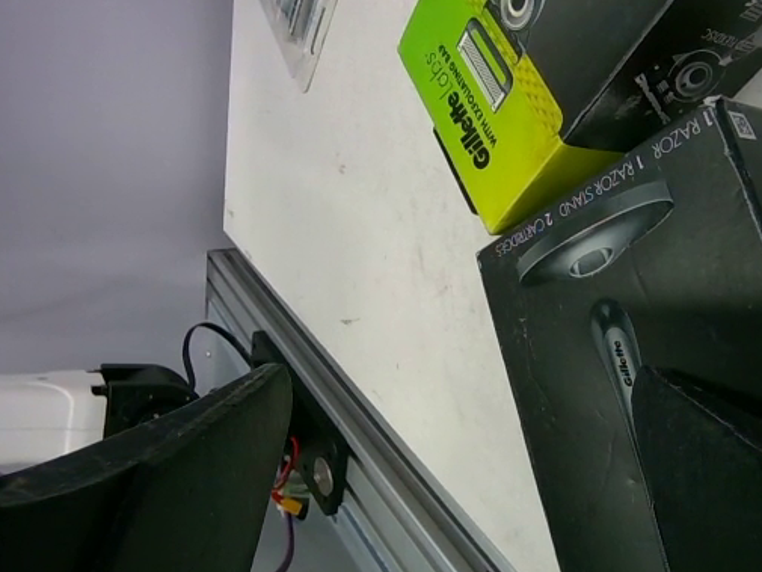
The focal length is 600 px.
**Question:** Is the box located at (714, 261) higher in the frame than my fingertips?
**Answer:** Yes.

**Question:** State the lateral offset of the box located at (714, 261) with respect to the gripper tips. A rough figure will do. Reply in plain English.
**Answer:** Lining my fingers up with the box located at (714, 261) takes a sideways move of 6 cm right.

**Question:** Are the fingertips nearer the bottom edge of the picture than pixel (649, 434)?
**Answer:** No.

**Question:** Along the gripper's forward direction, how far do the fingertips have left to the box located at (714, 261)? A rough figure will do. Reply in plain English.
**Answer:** Looking down the gripper's axis, the fingertips are behind the box located at (714, 261) by 1 cm.

